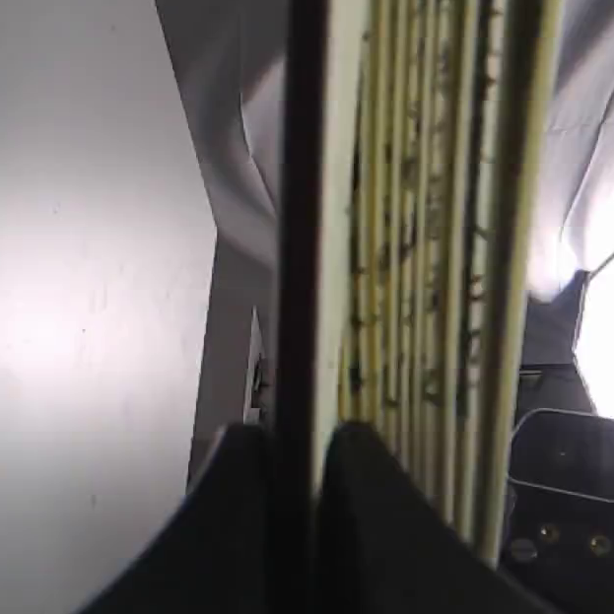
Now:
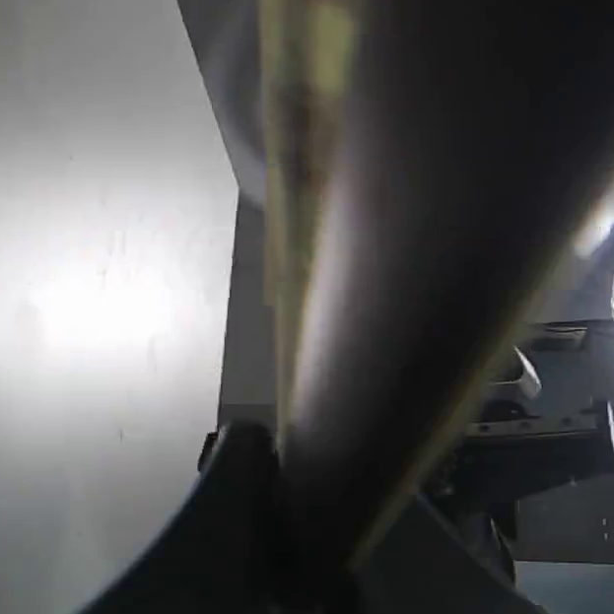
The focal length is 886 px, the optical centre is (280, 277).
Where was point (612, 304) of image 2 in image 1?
[573, 349]
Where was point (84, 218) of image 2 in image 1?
[66, 273]
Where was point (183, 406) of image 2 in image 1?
[156, 462]
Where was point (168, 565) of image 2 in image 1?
on the gripper
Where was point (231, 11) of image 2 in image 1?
[208, 46]
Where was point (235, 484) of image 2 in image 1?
on the gripper
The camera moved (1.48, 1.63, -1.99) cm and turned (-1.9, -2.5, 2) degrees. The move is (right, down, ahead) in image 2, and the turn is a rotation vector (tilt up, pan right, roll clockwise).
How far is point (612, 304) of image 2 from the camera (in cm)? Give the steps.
Match in image 1: (573, 349)
Lens distortion: small
Without the rotation = (573, 349) rotated by (1.9, 2.5, -2) degrees = (618, 309)
Parallax in x = 618 - 612 = 6 px, too small to triangulate
Depth ≈ 292.9 cm
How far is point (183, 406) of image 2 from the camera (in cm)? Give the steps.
Match in image 1: (156, 462)
Lens distortion: small
Without the rotation = (156, 462) rotated by (1.9, 2.5, -2) degrees = (202, 434)
Parallax in y = 434 - 406 = 28 px
Pixels from centre = 434 - 277 = 157 px
Depth = (focal length × move down - pixels from centre × move ahead) / parallax = (886 × 1.63 - 157 × (-1.99)) / 28 = (1444.18 - (-312.43)) / 28 = 1756.61 / 28 = 62.7 cm
